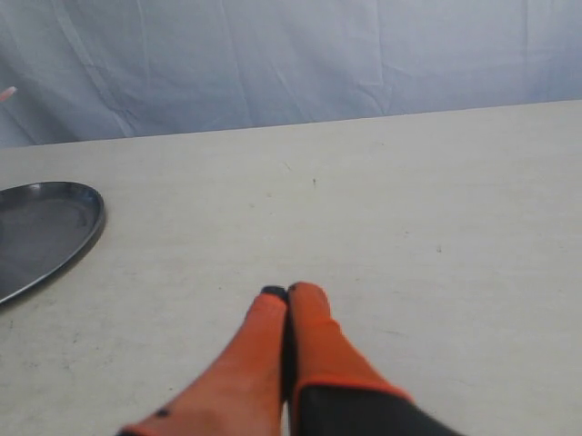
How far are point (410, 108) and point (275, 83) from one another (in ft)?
0.773

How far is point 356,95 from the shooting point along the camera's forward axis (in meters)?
0.763

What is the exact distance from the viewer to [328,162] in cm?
58.0

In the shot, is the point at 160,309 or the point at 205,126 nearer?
the point at 160,309

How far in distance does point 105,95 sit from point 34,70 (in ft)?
0.469

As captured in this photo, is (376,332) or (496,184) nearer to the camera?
(376,332)

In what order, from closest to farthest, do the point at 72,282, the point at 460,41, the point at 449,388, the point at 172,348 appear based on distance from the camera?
the point at 449,388
the point at 172,348
the point at 72,282
the point at 460,41

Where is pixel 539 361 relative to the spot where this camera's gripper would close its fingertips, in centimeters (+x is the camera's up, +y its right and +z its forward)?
(-7.6, 16.6, 17.9)

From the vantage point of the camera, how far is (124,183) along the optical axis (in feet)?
2.035

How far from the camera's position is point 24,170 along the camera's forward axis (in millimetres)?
722

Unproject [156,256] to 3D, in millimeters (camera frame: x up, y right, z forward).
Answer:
(-61, -136, 461)

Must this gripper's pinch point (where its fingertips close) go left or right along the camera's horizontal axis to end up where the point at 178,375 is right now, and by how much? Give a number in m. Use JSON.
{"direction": "left", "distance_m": 0.081}

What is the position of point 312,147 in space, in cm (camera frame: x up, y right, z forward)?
(7.0, 3.2, 62.4)

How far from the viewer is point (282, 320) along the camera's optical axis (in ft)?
0.312

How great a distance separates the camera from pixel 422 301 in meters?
0.356

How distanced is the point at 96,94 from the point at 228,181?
1.497 ft

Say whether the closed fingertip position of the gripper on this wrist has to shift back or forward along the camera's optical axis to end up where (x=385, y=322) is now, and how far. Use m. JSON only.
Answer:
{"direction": "forward", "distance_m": 0.224}

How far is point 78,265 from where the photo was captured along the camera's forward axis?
1.538 feet

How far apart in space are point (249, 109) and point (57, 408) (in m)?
0.596

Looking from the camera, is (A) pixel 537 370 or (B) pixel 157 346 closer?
(A) pixel 537 370

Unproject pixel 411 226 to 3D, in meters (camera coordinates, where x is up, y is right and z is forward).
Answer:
(-0.028, 0.119, 0.439)

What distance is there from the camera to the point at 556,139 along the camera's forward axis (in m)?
0.537

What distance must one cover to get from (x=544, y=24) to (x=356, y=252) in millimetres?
478

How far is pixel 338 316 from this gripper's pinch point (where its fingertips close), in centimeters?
24.7

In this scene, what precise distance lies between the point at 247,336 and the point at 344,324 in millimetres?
273

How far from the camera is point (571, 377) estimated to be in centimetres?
28.6

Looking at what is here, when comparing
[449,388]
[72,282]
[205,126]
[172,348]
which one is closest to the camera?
[449,388]
